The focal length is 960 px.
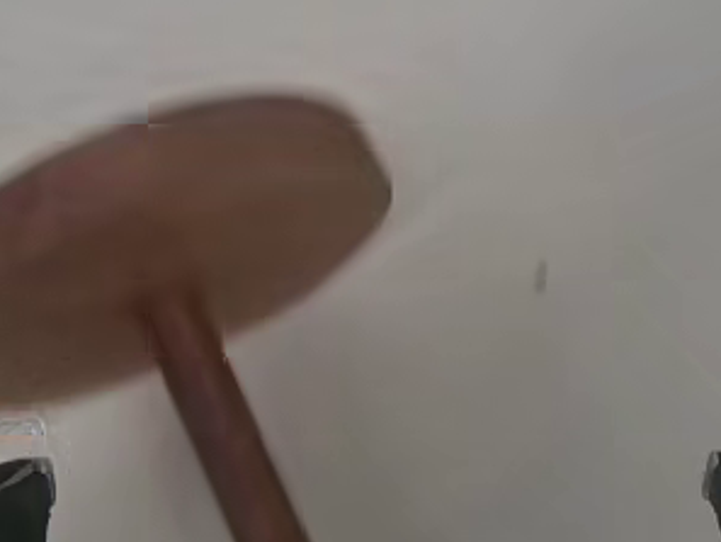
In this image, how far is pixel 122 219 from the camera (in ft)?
0.446

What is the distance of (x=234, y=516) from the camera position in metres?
0.150

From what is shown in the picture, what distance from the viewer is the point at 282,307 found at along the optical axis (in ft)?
0.666

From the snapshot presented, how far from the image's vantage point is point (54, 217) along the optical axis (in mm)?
131

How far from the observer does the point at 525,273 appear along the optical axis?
0.702 ft

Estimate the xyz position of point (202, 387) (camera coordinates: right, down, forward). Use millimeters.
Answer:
(-27, 20, 159)

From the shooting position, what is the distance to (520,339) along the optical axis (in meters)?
0.205

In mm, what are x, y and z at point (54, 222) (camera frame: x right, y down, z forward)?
(-42, -6, 131)

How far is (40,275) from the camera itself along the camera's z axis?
5.45 inches

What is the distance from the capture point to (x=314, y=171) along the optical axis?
15.6cm

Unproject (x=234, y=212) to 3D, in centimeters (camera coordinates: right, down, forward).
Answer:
(-2.0, -0.9, 15.2)

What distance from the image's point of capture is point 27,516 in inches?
3.63
